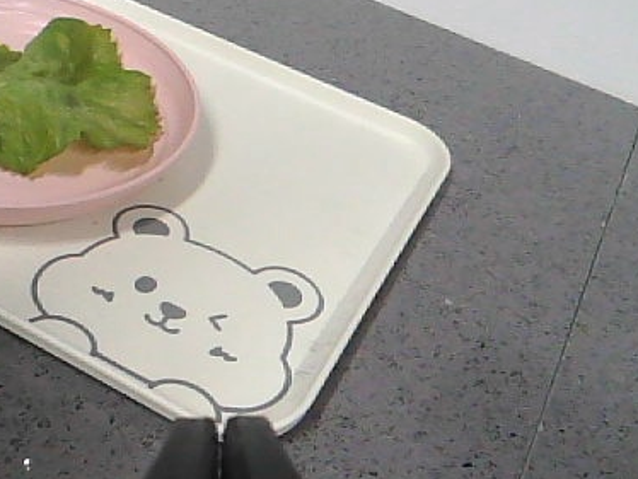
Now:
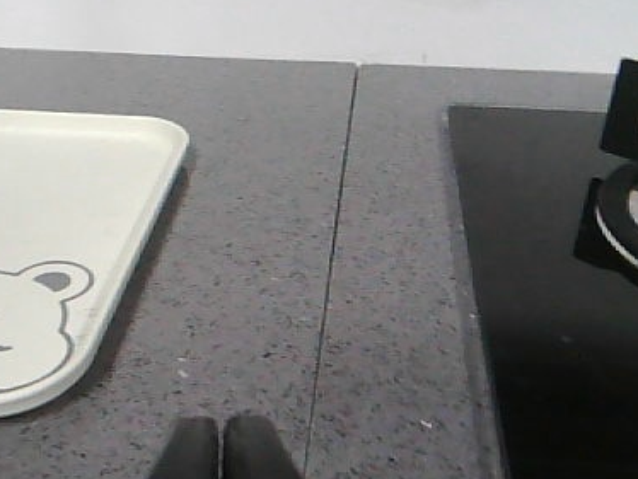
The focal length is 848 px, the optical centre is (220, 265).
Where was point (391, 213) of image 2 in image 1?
[631, 332]
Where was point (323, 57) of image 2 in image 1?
[611, 92]
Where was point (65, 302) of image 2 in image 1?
[292, 324]
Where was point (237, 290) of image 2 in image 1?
[455, 371]
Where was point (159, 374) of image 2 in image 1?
[361, 444]
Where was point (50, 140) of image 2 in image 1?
[314, 112]
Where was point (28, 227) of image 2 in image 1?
[274, 216]
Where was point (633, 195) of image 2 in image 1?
out of view
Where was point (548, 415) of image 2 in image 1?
out of view
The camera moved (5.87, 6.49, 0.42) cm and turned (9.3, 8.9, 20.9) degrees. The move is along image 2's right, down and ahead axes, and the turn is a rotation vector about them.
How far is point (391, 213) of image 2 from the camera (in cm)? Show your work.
In image 1: (631, 332)
Lens distortion: small
With the camera's turn undone = (631, 332) rotated by (-9.3, -8.9, -20.9) degrees = (506, 340)
Disparity in y = 340 - 213 = 127 px
Pixels from centre = 340 - 265 = 75 px
Depth = (focal length * move down - pixels from centre * move ahead) / disparity = (848 * 6.49 - 75 * 0.42) / 127 = (5503.52 - 31.5) / 127 = 5472.02 / 127 = 43.1 cm
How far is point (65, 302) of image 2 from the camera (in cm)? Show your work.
In image 1: (292, 324)
Lens distortion: small
With the camera's turn undone = (292, 324) rotated by (-9.3, -8.9, -20.9) degrees = (205, 455)
Disparity in y = 455 - 302 = 153 px
Pixels from centre = 455 - 265 = 190 px
Depth = (focal length * move down - pixels from centre * move ahead) / disparity = (848 * 6.49 - 190 * 0.42) / 153 = (5503.52 - 79.8) / 153 = 5423.72 / 153 = 35.4 cm
